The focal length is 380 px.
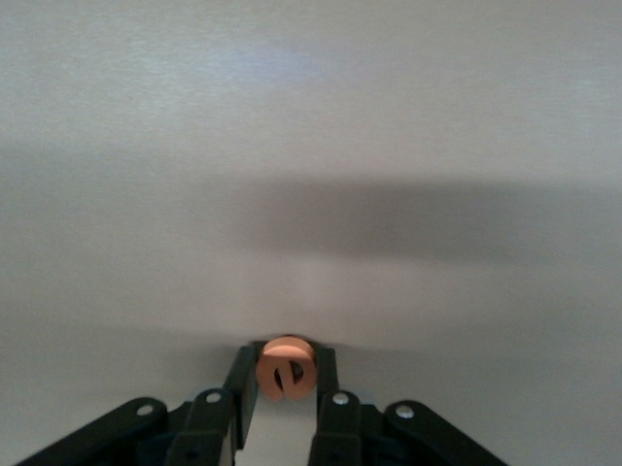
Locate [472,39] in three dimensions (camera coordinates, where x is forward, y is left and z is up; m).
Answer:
(0.135, -0.058, 0.071)

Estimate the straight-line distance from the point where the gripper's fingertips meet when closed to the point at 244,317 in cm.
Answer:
3.0

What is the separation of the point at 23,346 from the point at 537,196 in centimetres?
23.0

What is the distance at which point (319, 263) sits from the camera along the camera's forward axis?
0.15 meters

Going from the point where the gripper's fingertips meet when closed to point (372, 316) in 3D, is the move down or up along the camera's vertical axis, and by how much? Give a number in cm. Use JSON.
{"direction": "up", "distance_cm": 2.5}

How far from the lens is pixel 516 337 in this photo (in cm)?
15.8

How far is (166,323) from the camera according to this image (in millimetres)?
164

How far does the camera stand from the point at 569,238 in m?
0.15

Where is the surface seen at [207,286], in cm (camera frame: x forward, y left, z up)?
(15.9, 4.5, -2.2)

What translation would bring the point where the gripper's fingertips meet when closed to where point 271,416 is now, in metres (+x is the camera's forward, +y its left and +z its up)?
(0.008, 0.008, -0.024)

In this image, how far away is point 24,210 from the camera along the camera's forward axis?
6.13 inches

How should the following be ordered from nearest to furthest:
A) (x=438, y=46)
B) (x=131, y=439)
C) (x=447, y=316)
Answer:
(x=131, y=439) → (x=438, y=46) → (x=447, y=316)

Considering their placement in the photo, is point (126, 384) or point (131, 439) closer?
point (131, 439)

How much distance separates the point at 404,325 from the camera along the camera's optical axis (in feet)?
0.52

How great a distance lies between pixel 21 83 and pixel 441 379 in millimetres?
210

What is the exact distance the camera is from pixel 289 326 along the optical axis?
16.2cm

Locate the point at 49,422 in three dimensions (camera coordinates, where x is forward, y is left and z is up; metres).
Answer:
(0.178, 0.126, -0.090)

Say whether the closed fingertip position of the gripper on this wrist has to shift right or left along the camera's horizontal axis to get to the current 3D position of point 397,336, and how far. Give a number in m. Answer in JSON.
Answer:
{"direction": "right", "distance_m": 0.047}

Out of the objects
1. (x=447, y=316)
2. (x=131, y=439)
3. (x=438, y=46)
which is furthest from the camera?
(x=447, y=316)

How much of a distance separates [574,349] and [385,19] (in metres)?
0.15

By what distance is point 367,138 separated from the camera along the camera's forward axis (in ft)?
0.47

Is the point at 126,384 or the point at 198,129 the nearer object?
the point at 198,129

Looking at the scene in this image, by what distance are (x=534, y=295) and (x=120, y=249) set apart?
0.17 metres

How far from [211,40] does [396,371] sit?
15.4 centimetres

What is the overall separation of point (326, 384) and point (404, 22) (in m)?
0.13

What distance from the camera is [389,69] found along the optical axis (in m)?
0.14
